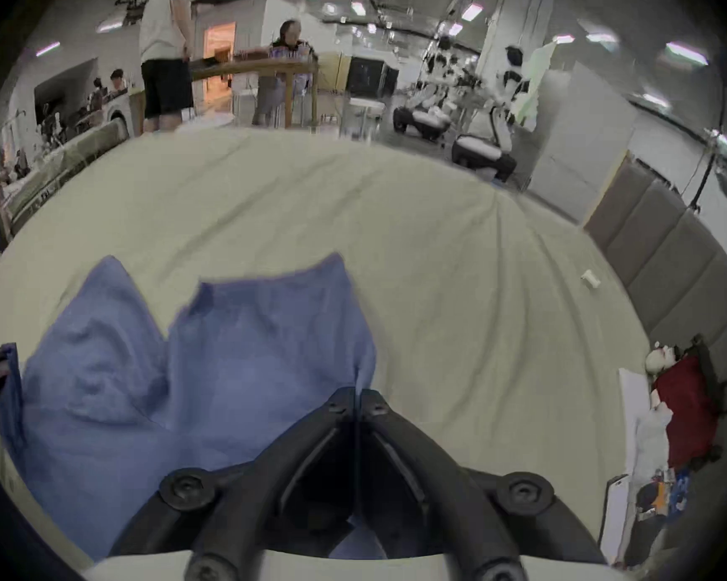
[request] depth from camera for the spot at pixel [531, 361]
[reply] 226 mm
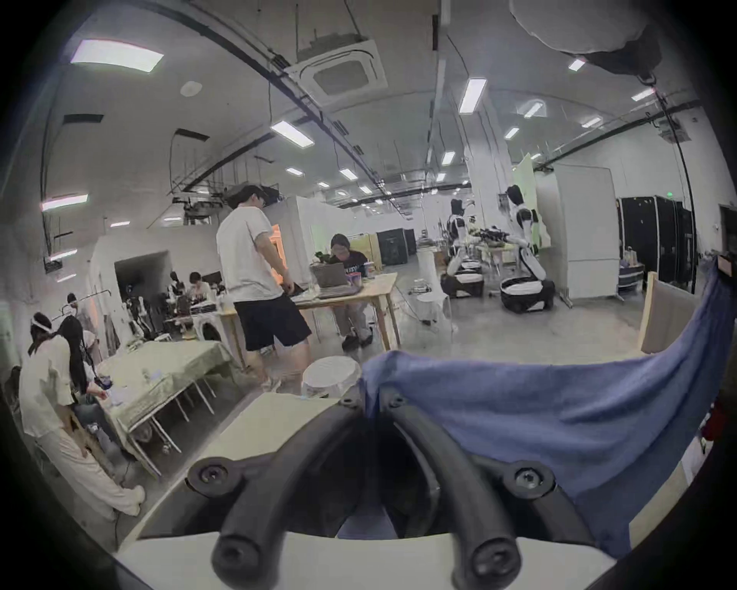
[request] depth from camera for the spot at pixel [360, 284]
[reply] 1759 mm
